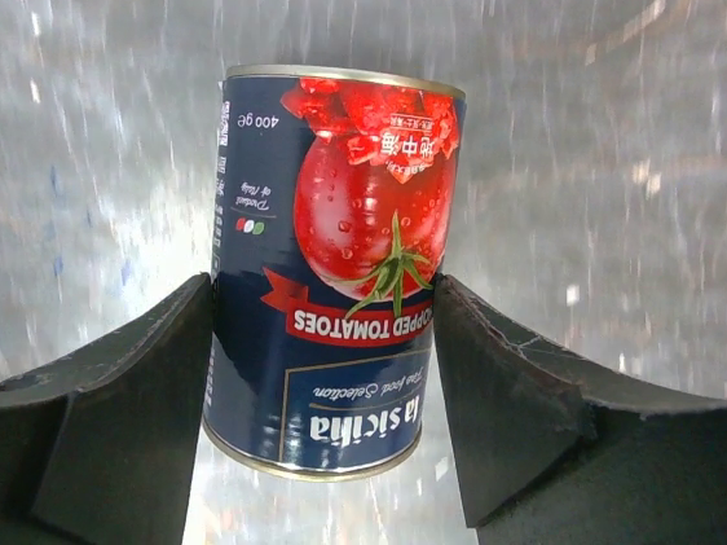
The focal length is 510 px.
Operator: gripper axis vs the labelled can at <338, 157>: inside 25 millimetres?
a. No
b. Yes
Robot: a
